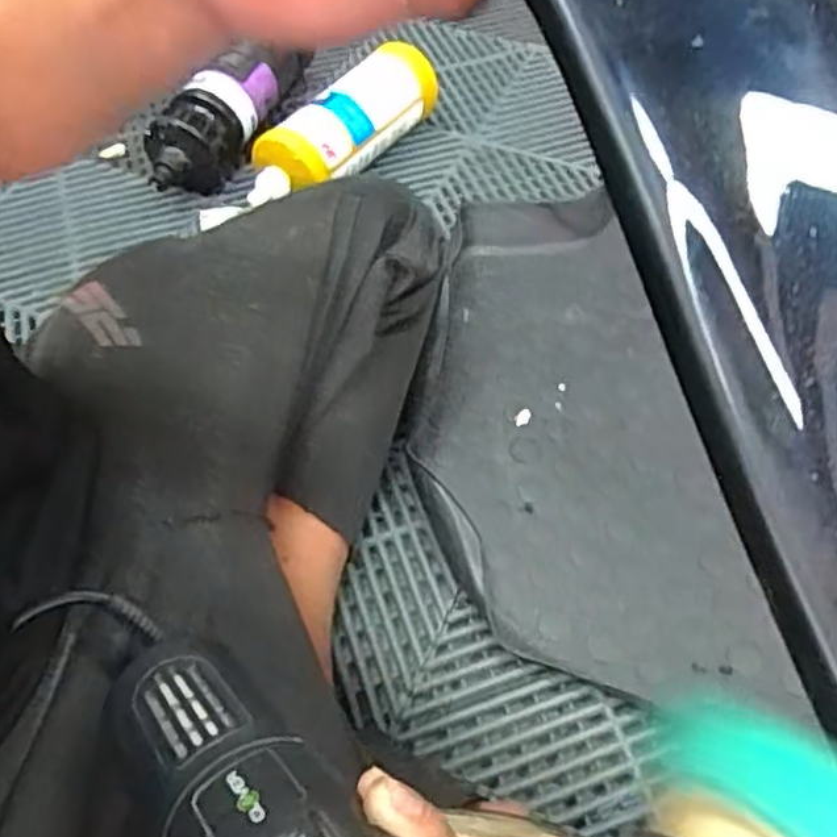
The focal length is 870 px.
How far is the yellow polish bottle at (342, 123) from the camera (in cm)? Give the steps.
Edge pixels: (247, 201), (430, 63)
Real span ≈ 22.9 cm
Span in pixels = sqrt((430 - 247)^2 + (201 - 63)^2) = 229 px
Distance from the camera = focal length * real span / span in pixels = 870 * 22.9 / 229 = 87.0 cm
